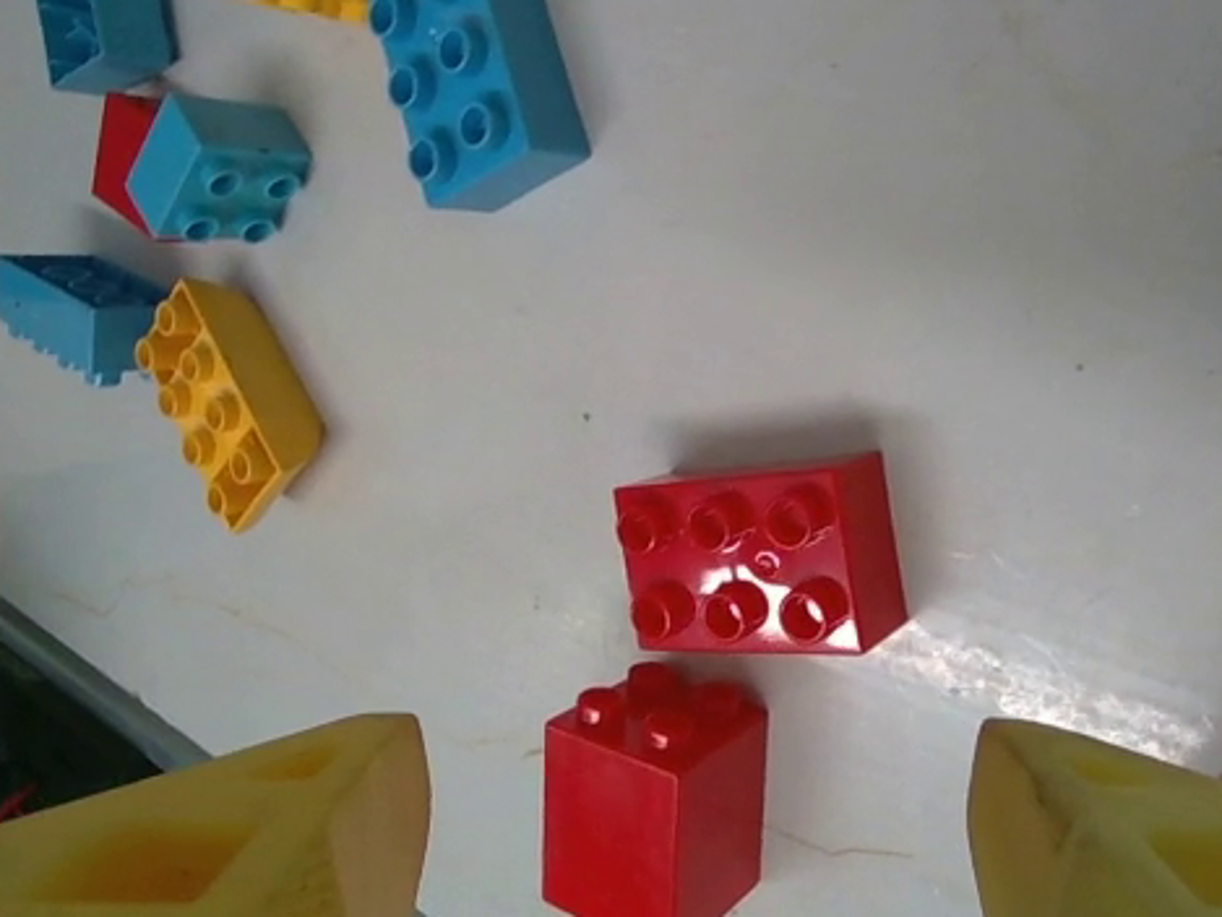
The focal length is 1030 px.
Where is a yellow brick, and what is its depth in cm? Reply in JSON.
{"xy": [230, 389], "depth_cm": 26.7}
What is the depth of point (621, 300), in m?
0.21
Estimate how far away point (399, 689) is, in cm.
26.9
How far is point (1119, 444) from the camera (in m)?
0.16
